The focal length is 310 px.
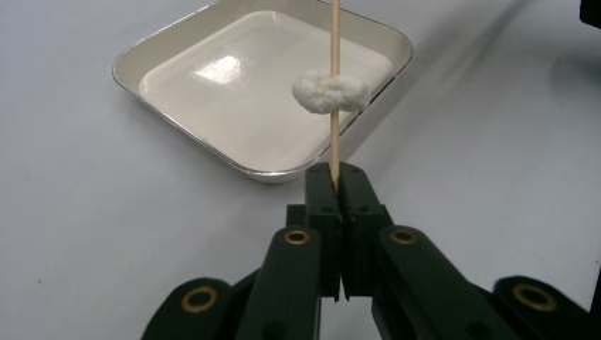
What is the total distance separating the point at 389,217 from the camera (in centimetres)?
7.9

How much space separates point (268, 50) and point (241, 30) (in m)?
0.035

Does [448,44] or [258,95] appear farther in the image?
[448,44]

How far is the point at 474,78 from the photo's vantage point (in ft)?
0.688

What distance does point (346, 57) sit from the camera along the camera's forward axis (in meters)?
0.219

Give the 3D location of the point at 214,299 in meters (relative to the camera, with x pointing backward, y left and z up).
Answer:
(-0.057, 0.016, -0.024)

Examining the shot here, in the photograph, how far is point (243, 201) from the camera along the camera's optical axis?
153mm

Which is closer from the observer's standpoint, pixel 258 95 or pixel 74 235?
pixel 74 235

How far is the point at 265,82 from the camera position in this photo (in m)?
0.204

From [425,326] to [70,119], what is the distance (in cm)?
21.9

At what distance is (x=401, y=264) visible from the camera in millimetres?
61

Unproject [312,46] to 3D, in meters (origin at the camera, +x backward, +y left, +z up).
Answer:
(-0.227, -0.009, 0.092)

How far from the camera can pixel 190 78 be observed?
206 mm

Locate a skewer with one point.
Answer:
[335, 43]

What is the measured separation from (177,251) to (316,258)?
0.097m

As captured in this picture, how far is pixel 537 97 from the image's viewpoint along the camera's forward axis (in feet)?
0.652

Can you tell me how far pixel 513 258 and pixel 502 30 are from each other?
7.79 inches

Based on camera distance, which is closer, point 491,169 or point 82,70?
point 491,169
